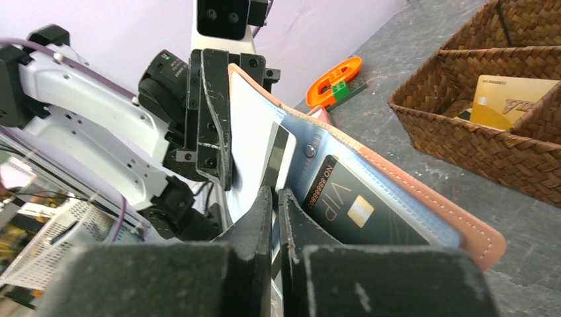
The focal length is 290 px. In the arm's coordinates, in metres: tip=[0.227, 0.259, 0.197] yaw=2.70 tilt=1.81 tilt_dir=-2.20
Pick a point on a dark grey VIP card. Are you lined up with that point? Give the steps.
Dark grey VIP card: pixel (347, 209)
Where the gripper would land if it went straight down: (276, 191)
Gap right in the picture: about 0.032 m
Gap up in the picture: about -0.028 m
Picture right, in the arm's axes = (cos(yaw), sin(yaw)) = (cos(2.70), sin(2.70)) = (-0.904, 0.427)
Picture up, in the arm's axes = (-sin(yaw), cos(yaw)) = (-0.427, -0.904)
Move = gap right * picture right + gap up * picture up = 0.032 * (-0.904, 0.427) + (-0.028) * (-0.427, -0.904) = (-0.017, 0.039) m
Goal = tip + move = (0.227, 0.259) + (-0.017, 0.039) = (0.210, 0.298) m
Length of the move = sqrt((-0.017)^2 + 0.039^2) = 0.043 m
Lined up (within 0.02 m)? 0.043 >= 0.02, so no
